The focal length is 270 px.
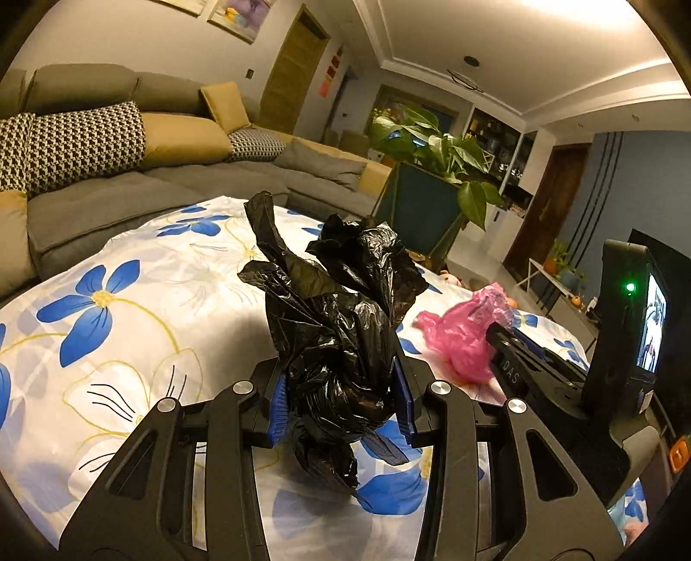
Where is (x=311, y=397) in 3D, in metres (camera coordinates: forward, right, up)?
(0.083, -0.011, -0.042)

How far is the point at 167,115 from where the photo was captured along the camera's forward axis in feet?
3.203

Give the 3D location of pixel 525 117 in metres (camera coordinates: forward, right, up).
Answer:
(3.215, 3.263, 2.841)

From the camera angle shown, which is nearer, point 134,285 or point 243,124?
point 134,285

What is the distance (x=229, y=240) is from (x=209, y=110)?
1.605 m

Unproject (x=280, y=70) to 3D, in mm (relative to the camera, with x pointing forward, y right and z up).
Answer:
(2149, -676, 2228)

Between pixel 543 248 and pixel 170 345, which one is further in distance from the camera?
pixel 543 248

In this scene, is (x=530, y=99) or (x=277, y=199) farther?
(x=530, y=99)

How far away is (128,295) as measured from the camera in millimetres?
137

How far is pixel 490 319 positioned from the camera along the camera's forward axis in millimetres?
197

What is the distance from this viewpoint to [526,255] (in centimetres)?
323.3

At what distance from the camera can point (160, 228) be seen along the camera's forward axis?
0.823 feet

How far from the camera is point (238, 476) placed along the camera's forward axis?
0.040 m

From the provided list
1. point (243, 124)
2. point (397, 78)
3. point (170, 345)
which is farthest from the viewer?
point (397, 78)

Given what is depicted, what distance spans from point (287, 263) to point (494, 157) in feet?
17.118

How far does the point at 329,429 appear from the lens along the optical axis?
0.082m

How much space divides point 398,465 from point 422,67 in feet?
17.081

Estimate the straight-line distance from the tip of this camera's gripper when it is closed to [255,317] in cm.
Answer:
7.4

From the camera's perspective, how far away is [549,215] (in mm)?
2861

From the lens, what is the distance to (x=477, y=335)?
0.646 ft

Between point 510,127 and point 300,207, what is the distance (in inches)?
181.76

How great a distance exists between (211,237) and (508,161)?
5225mm

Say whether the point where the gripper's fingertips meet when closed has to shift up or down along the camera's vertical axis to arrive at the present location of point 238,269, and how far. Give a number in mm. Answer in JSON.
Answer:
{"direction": "up", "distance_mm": 40}

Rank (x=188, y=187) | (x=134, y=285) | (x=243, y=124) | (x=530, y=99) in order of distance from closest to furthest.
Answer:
(x=134, y=285), (x=188, y=187), (x=243, y=124), (x=530, y=99)

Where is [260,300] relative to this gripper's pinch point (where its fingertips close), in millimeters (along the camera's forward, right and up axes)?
(60, -62, 16)

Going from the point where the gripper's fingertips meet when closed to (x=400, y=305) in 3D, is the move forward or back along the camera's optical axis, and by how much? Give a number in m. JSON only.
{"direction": "back", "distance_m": 0.019}

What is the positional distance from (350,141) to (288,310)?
9.507 feet
